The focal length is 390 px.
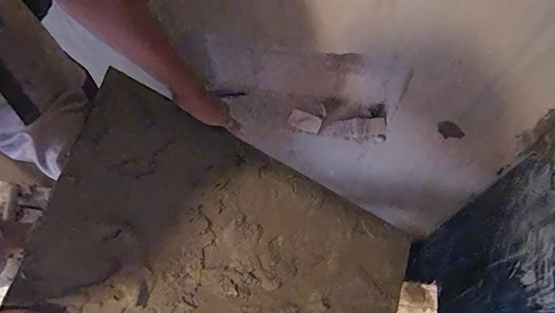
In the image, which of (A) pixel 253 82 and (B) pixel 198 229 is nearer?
(B) pixel 198 229

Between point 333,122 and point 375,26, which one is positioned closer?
point 375,26

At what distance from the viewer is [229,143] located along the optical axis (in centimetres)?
74.8

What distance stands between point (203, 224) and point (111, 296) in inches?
7.41

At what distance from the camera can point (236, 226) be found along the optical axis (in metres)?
0.719

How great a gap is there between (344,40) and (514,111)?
420 mm

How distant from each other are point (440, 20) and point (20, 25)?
0.643 m

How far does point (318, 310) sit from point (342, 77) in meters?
0.619

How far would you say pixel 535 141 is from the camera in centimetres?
93.9

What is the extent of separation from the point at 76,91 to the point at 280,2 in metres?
0.376

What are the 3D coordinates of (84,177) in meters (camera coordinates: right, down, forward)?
(-0.286, 0.033, 0.576)

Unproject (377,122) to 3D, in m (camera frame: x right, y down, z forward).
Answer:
(0.280, -0.091, 1.101)

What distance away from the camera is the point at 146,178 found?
2.090ft

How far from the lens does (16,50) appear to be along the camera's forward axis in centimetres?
51.6

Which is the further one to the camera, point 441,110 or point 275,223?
point 441,110

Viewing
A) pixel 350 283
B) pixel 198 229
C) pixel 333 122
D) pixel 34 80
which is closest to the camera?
pixel 34 80

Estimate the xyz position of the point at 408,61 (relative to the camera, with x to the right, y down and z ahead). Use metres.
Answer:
(0.262, -0.188, 0.798)

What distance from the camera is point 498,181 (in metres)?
1.068

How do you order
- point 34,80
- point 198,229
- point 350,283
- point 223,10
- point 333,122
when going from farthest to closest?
1. point 333,122
2. point 350,283
3. point 223,10
4. point 198,229
5. point 34,80

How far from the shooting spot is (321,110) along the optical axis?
113.0 centimetres

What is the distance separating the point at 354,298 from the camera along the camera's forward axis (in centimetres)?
89.1

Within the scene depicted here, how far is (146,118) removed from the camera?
657 millimetres

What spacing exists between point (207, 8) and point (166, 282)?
51.1 centimetres
